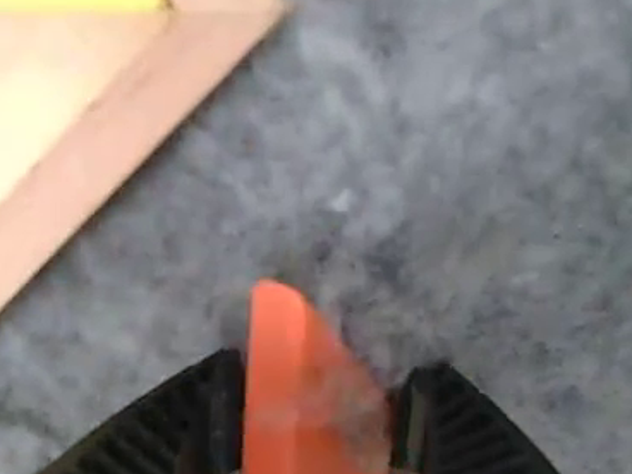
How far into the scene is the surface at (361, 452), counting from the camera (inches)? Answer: 4.8
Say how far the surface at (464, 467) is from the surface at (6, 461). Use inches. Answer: 2.8
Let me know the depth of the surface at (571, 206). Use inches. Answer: 4.4
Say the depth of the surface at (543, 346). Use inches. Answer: 4.7
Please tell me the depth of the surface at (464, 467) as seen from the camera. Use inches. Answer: 3.9
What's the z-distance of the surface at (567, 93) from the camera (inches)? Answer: 4.2
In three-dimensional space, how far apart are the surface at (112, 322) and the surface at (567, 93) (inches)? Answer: 2.9
